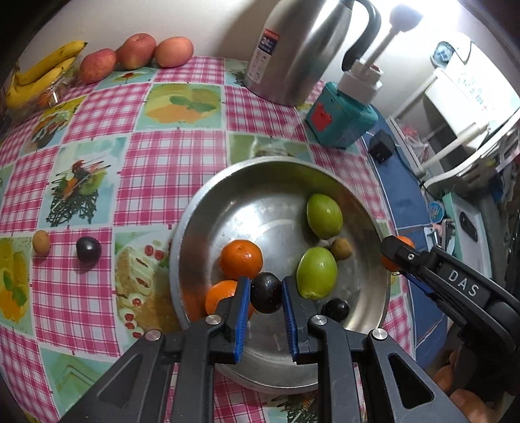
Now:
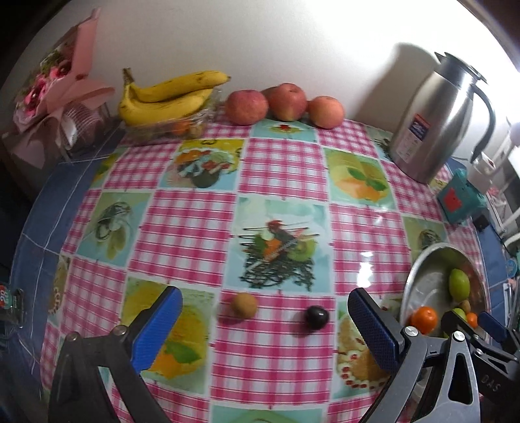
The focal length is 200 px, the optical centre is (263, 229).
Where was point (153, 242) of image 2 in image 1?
[9, 205]
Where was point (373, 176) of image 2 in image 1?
[201, 99]
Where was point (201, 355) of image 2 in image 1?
[27, 296]
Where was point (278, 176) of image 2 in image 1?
[95, 120]
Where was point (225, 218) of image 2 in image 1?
[48, 169]
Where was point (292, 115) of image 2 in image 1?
[135, 62]
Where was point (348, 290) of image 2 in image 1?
[128, 219]
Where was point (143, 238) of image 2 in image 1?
[5, 204]
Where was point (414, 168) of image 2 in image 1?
[270, 89]
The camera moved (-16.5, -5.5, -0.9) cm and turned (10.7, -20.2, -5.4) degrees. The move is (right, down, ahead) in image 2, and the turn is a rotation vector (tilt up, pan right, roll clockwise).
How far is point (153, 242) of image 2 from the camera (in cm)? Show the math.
Same point in image 1: (9, 205)
Lens distortion: too large to triangulate
Depth by eye ≈ 22.4 cm
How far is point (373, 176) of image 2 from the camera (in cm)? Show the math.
Same point in image 1: (201, 99)
Lens distortion: too large to triangulate
Depth by eye ≈ 29.2 cm
